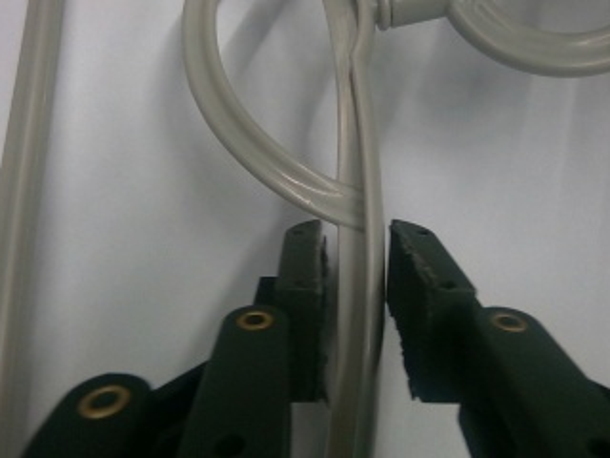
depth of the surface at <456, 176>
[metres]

Somewhere near 0.137 meters.

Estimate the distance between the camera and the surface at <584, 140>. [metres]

The depth is 0.147 meters.

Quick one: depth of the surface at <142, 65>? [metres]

Roughly 0.142 meters.

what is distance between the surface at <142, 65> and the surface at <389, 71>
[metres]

Somewhere around 0.087 meters.

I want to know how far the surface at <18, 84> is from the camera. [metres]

0.134 meters.

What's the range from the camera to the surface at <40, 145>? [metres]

0.127 meters from the camera.

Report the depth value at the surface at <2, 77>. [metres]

The camera is 0.136 meters from the surface at <2, 77>.

